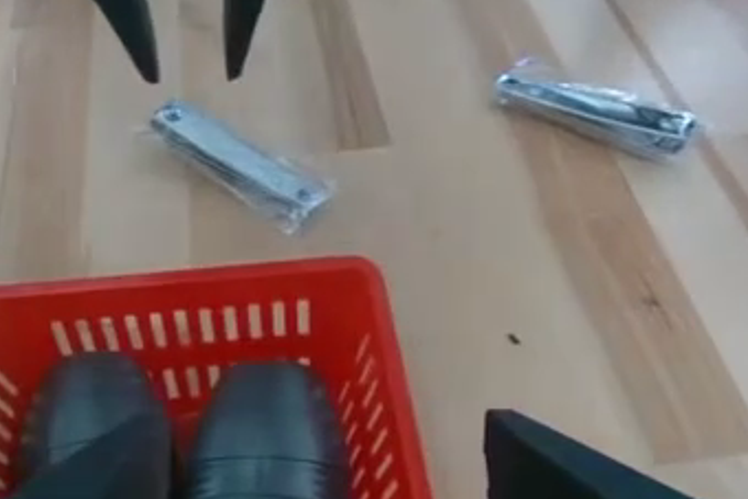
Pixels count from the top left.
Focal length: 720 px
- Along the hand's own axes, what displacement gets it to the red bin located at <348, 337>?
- right: 0.4 inches / down: 0.8 inches / forward: 3.6 inches
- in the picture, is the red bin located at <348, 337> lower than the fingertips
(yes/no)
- no
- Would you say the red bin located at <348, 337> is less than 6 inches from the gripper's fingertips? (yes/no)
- yes
